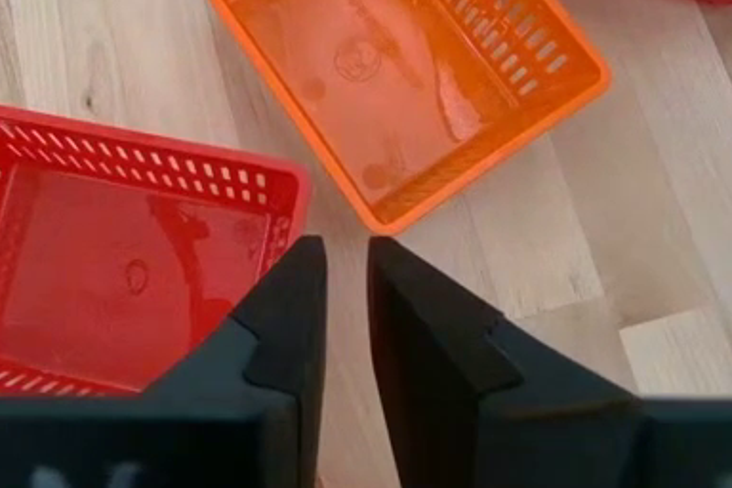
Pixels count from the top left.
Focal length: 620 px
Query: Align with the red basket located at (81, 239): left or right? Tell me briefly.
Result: Going by the photo, left.
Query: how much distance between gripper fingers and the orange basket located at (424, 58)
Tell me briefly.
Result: It's 20.1 cm.
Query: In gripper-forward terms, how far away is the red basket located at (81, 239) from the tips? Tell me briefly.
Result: About 14.7 cm along the axis.
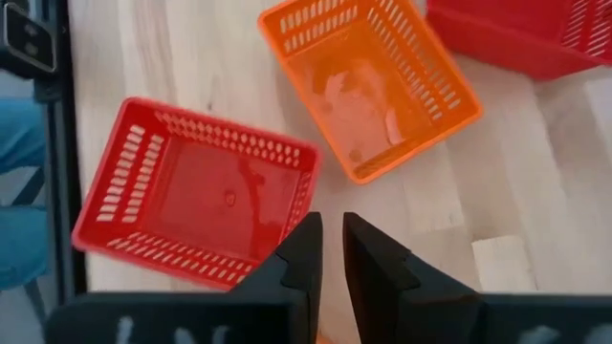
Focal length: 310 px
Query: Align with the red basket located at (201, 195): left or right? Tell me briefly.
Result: Going by the photo, left.
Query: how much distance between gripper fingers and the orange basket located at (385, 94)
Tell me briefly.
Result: It's 20.5 cm.
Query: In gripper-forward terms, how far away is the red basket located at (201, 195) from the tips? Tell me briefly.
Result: About 14.7 cm along the axis.
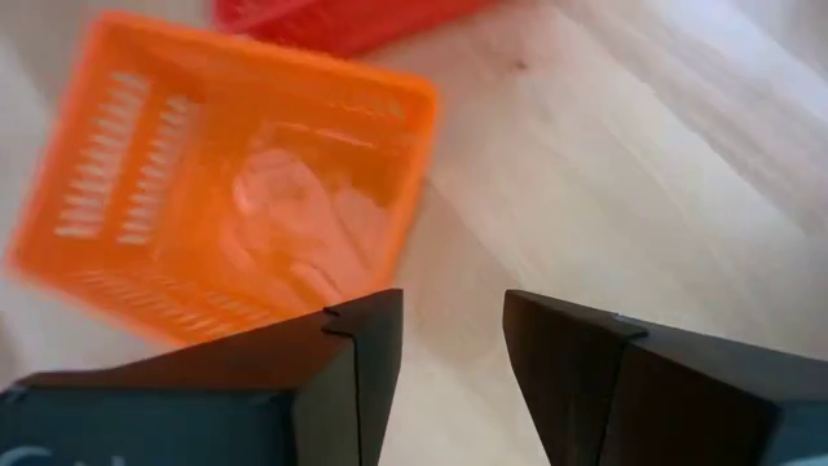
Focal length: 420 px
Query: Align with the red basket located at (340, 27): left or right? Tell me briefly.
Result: Going by the photo, left.
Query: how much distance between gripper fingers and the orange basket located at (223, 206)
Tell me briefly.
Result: It's 17.4 cm.
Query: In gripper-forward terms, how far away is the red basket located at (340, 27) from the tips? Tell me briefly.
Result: About 12.1 cm along the axis.
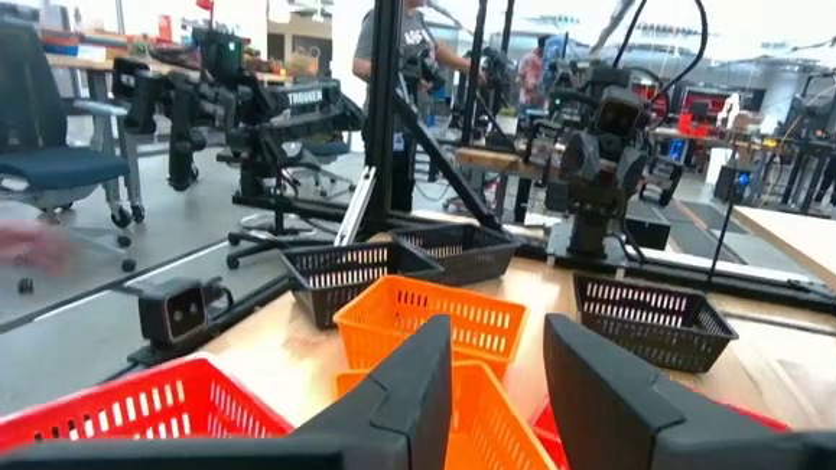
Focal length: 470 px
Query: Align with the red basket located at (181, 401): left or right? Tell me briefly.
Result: Going by the photo, left.
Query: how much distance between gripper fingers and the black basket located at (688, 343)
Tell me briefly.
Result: It's 42.0 cm.
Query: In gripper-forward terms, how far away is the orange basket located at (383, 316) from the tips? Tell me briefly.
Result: About 32.5 cm along the axis.
